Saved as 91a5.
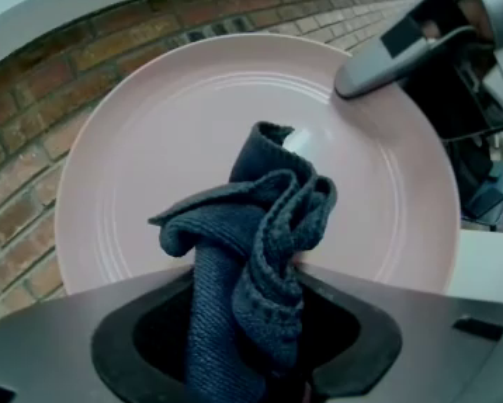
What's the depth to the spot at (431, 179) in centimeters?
13.3
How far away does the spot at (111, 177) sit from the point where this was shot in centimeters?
14.1
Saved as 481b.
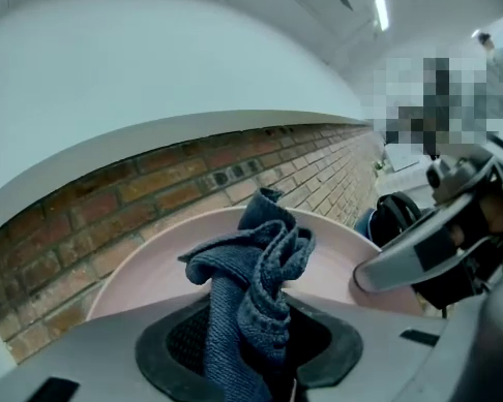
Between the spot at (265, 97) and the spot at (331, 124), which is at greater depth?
spot at (331, 124)
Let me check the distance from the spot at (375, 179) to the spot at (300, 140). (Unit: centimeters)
139.1
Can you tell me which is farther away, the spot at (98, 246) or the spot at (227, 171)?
spot at (227, 171)
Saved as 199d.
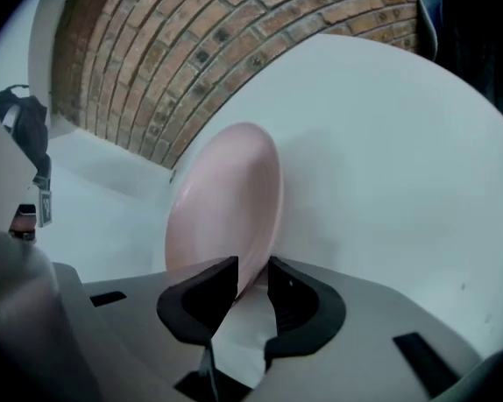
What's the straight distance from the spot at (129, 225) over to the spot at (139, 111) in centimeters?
43.8
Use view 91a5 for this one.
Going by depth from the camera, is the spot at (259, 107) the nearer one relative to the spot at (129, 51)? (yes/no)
Yes.
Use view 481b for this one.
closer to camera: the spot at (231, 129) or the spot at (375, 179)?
spot at (231, 129)
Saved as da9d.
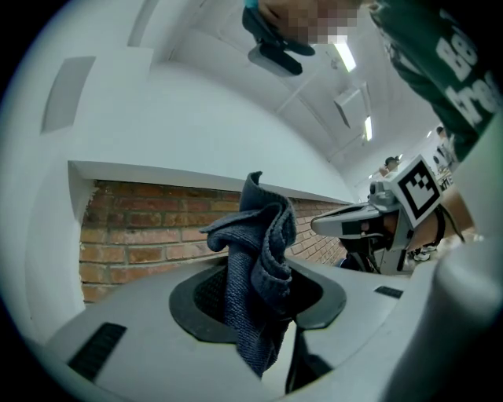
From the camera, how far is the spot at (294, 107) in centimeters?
153.9
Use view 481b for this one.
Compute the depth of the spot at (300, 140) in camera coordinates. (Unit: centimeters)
76.3
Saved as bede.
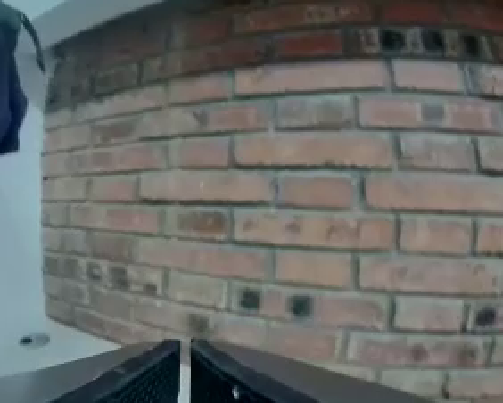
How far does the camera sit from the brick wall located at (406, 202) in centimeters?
36.9
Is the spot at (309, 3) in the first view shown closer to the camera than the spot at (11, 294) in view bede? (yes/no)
No.
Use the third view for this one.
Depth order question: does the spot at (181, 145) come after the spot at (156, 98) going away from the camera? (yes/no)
Yes.
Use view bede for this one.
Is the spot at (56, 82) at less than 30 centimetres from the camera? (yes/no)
No.
